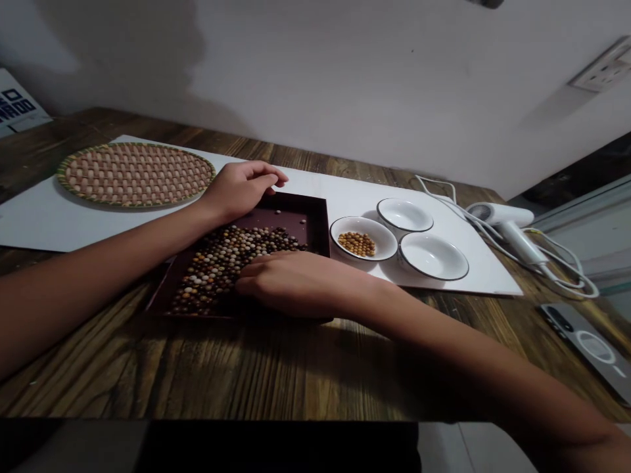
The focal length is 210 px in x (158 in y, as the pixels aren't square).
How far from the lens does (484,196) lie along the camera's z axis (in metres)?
0.663

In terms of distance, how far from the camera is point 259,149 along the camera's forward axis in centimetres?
53.1

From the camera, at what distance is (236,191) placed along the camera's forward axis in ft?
0.748

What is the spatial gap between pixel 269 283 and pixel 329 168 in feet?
1.578

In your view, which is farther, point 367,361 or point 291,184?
point 291,184

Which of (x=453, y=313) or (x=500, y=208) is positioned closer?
(x=453, y=313)

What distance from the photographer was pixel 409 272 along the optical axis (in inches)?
13.43

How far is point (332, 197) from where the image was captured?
0.440m

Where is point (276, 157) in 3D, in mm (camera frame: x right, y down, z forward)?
(-103, -267, 525)

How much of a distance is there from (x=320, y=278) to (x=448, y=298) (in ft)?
0.921

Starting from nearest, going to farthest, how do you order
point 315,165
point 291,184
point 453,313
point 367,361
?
point 367,361 → point 453,313 → point 291,184 → point 315,165

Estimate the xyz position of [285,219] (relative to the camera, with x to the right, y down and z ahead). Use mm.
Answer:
(-54, -41, 359)

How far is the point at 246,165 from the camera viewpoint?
0.253 metres

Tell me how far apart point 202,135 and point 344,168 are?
0.383m

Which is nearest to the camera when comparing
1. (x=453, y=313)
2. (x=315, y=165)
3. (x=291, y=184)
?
(x=453, y=313)

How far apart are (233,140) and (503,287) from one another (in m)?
0.723

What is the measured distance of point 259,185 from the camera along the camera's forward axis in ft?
0.792

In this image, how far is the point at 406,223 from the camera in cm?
40.4

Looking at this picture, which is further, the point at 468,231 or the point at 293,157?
the point at 293,157

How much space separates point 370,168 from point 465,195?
313 mm

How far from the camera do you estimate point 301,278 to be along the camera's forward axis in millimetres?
177

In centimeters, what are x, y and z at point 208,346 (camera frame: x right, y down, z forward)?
(-11.5, 15.6, 21.5)

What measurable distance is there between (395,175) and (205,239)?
0.564 meters
